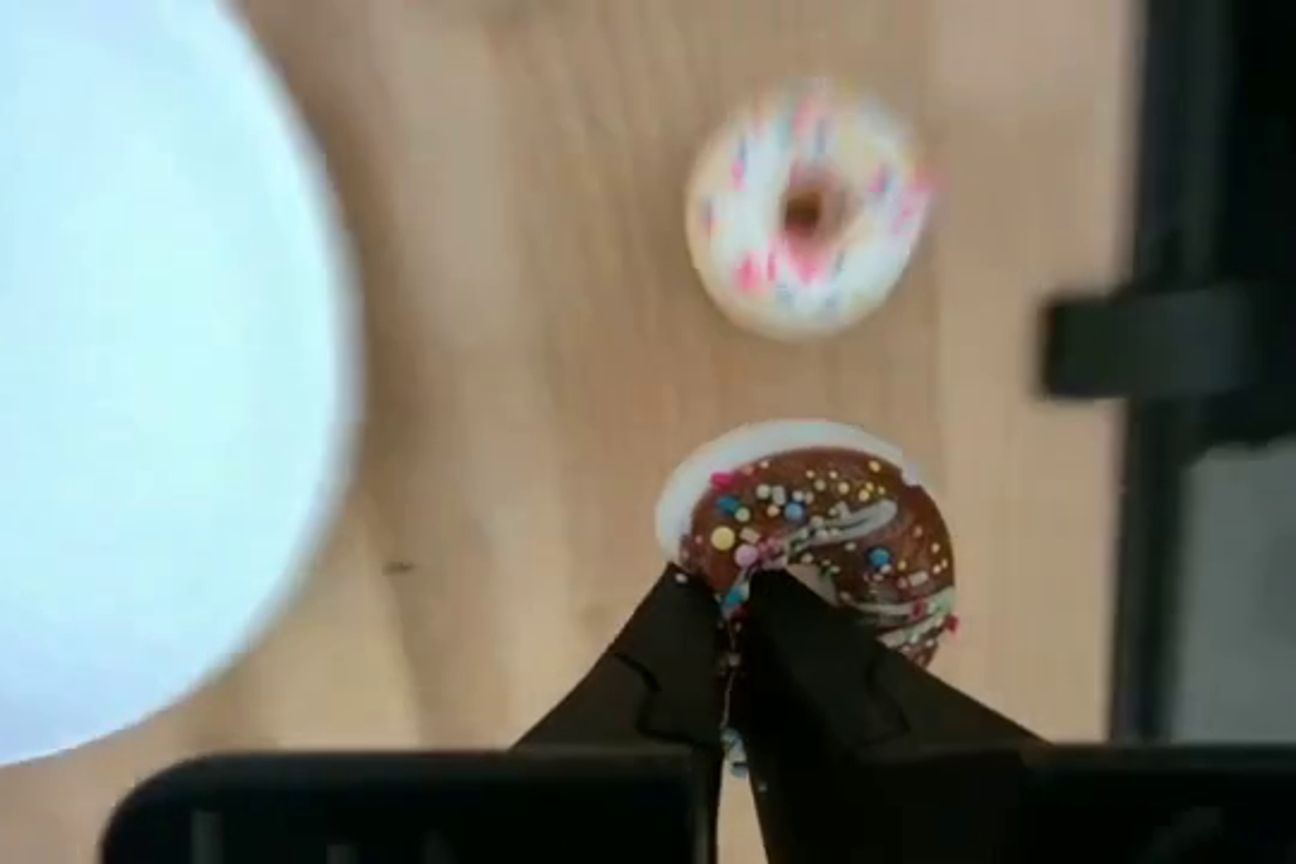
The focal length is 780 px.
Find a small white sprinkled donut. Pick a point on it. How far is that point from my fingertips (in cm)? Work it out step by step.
Where the fingertips would meet: pixel (712, 575), depth ≈ 11.0 cm
Small white sprinkled donut: pixel (807, 188), depth ≈ 16.5 cm
Forward = object depth − fingertip depth = 16.5 − 11.0 = 5.5 cm
Right of the fingertips ≈ 2.5 cm
Down from the fingertips ≈ -7.2 cm
Straight-line distance = √(forward² + right² + down²) = √(5.5² + 2.5² + (-7.2)²) = 9.4 cm
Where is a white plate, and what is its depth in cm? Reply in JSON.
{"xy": [114, 363], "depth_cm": 16.3}
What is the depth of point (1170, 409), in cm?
18.9
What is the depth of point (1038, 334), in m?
0.183
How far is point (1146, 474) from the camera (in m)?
0.194
